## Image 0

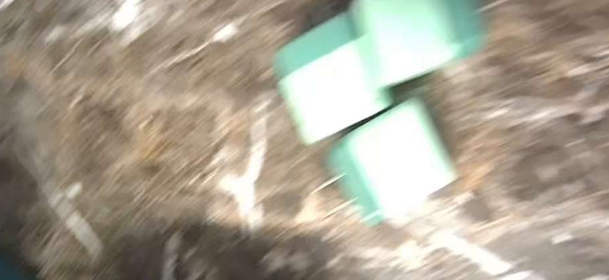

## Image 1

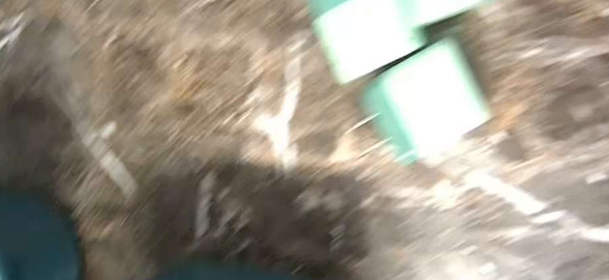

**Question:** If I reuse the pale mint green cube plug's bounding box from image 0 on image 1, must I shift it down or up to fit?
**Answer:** Up.

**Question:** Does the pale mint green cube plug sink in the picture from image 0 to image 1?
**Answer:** No.

